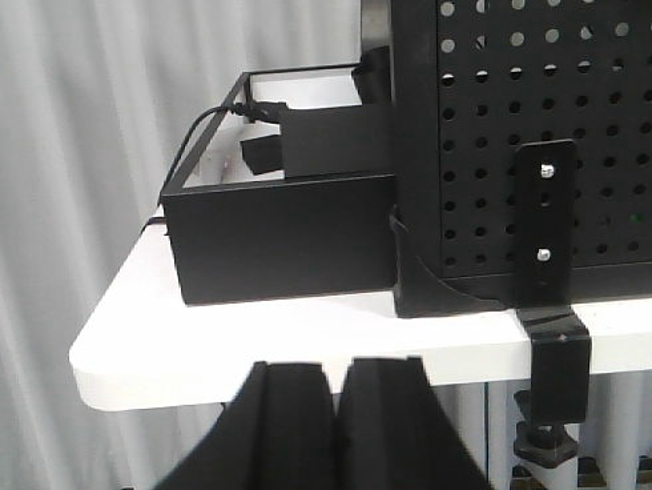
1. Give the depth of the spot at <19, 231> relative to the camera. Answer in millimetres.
Approximately 1154 millimetres.
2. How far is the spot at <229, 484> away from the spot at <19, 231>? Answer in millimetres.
Approximately 1198 millimetres.
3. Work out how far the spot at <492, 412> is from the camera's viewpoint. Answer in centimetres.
Approximately 122.5 centimetres.
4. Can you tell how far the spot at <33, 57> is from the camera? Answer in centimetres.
Approximately 100.5 centimetres.
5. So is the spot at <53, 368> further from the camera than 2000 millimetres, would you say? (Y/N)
N.
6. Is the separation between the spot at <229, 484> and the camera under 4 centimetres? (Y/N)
N.
